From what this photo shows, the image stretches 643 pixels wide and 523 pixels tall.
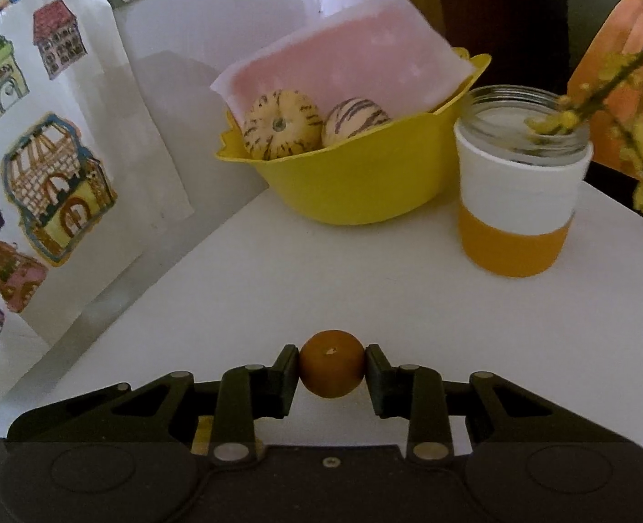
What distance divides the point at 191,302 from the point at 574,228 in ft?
1.04

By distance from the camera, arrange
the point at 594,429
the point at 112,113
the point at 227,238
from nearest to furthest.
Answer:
the point at 594,429 < the point at 112,113 < the point at 227,238

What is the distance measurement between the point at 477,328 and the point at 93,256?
293 mm

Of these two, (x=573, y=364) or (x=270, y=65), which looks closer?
(x=573, y=364)

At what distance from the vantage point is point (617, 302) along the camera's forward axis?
0.16 m

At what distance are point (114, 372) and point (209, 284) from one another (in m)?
0.11

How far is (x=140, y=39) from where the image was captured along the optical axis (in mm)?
204

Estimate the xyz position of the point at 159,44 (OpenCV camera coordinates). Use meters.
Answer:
(-0.136, -0.180, 0.217)

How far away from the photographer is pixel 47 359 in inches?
8.97

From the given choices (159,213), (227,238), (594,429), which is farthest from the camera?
(227,238)

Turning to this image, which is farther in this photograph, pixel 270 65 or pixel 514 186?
pixel 270 65

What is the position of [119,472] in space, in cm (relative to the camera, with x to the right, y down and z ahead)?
(-3.5, 3.6, 4.2)

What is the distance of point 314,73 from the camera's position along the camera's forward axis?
0.714 feet

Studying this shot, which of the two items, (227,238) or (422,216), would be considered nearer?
(422,216)

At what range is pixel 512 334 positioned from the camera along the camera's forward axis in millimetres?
177

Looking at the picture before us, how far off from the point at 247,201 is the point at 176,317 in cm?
14.3

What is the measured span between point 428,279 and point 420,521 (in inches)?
7.69

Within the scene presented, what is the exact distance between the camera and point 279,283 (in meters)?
0.26

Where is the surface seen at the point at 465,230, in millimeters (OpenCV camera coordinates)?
(96, -21, 213)

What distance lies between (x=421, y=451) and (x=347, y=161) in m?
0.16

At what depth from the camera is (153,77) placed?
0.23 m

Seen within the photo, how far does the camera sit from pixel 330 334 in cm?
14.0

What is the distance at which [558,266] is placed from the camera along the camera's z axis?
0.645 feet
